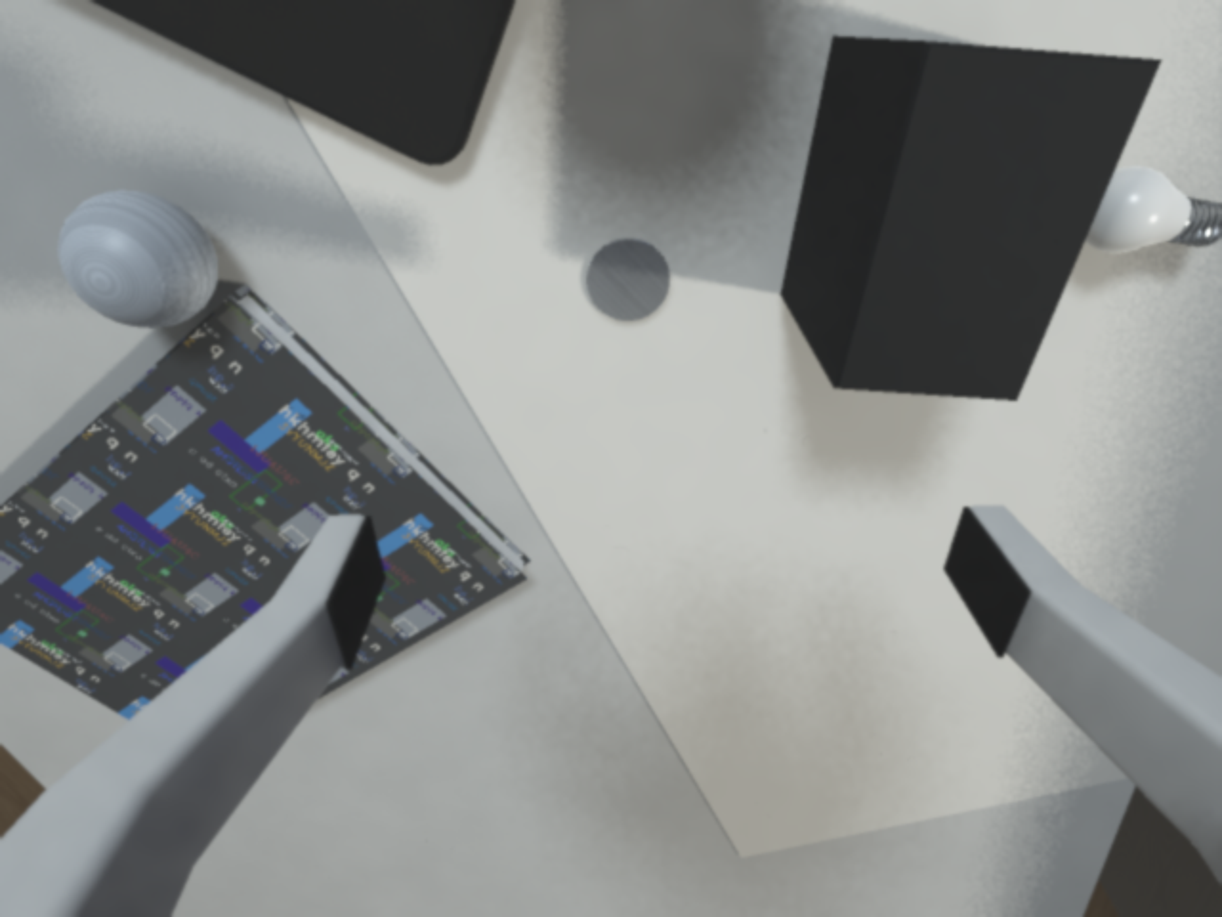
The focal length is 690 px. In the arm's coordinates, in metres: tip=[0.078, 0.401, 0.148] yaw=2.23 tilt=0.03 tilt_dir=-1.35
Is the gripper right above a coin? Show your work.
Coin: pixel (629, 279)
Where the gripper would land: (647, 311)
Offset right in the picture ~ -0.005 m
Offset up in the picture ~ 0.009 m
Picture right, in the arm's axes = (cos(yaw), sin(yaw)) = (cos(2.23), sin(2.23)) = (-0.612, 0.790)
Picture up, in the arm's axes = (-sin(yaw), cos(yaw)) = (-0.790, -0.612)
Move = offset right * picture right + offset up * picture up = -0.005 * (-0.612, 0.790) + 0.009 * (-0.790, -0.612) = (-0.004, -0.009) m
Target = tip + move = (0.078, 0.401) + (-0.004, -0.009) = (0.074, 0.392) m
Distance to move = sqrt((-0.004)**2 + (-0.009)**2) = 0.010 m
Lined up (within 0.02 m)? 0.010 < 0.02, so yes
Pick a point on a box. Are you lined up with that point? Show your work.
Box: pixel (949, 207)
Where the gripper would land: (647, 311)
Offset right in the picture ~ 0.057 m
Offset up in the picture ~ 0.044 m
Picture right, in the arm's axes = (cos(yaw), sin(yaw)) = (cos(2.23), sin(2.23)) = (-0.612, 0.790)
Picture up, in the arm's axes = (-sin(yaw), cos(yaw)) = (-0.790, -0.612)
Move = offset right * picture right + offset up * picture up = 0.057 * (-0.612, 0.790) + 0.044 * (-0.790, -0.612) = (-0.070, 0.018) m
Target = tip + move = (0.078, 0.401) + (-0.070, 0.018) = (0.008, 0.419) m
Distance to move = sqrt((-0.070)**2 + 0.018**2) = 0.072 m
Lined up (within 0.02 m)? 0.072 >= 0.02, so no
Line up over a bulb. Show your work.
Bulb: pixel (1152, 214)
Where the gripper would land: (647, 311)
Offset right in the picture ~ 0.128 m
Offset up in the picture ~ 0.033 m
Picture right, in the arm's axes = (cos(yaw), sin(yaw)) = (cos(2.23), sin(2.23)) = (-0.612, 0.790)
Picture up, in the arm's axes = (-sin(yaw), cos(yaw)) = (-0.790, -0.612)
Move = offset right * picture right + offset up * picture up = 0.128 * (-0.612, 0.790) + 0.033 * (-0.790, -0.612) = (-0.104, 0.081) m
Target = tip + move = (0.078, 0.401) + (-0.104, 0.081) = (-0.026, 0.482) m
Distance to move = sqrt((-0.104)**2 + 0.081**2) = 0.132 m
Lined up before moving (within 0.02 m)? 0.132 >= 0.02, so no
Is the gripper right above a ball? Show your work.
Ball: pixel (138, 258)
Where the gripper would land: (647, 311)
Offset right in the picture ~ -0.131 m
Offset up in the picture ~ 0.025 m
Picture right, in the arm's axes = (cos(yaw), sin(yaw)) = (cos(2.23), sin(2.23)) = (-0.612, 0.790)
Picture up, in the arm's axes = (-sin(yaw), cos(yaw)) = (-0.790, -0.612)
Move = offset right * picture right + offset up * picture up = -0.131 * (-0.612, 0.790) + 0.025 * (-0.790, -0.612) = (0.060, -0.119) m
Target = tip + move = (0.078, 0.401) + (0.060, -0.119) = (0.138, 0.282) m
Distance to move = sqrt(0.060**2 + (-0.119)**2) = 0.133 m
Lined up (within 0.02 m)? 0.133 >= 0.02, so no
